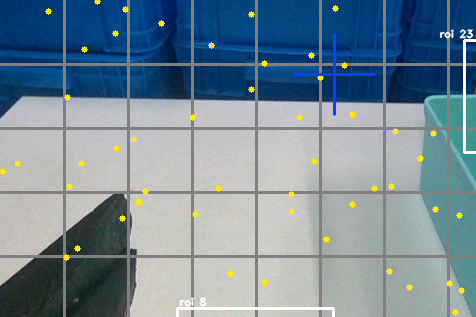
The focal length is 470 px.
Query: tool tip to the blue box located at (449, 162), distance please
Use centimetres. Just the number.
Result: 30.1
